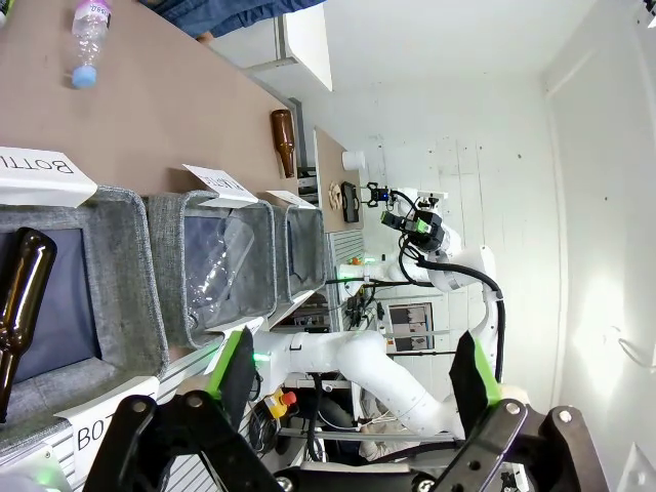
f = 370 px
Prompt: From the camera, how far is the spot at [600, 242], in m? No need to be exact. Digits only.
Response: 2.26

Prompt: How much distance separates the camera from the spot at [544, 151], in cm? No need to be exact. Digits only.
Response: 296

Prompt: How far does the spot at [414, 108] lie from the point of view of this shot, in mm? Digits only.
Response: 3343

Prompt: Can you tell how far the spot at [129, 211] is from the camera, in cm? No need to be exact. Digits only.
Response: 40

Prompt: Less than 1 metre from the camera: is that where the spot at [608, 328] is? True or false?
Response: false

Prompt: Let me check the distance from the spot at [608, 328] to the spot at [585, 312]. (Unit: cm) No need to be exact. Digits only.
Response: 40

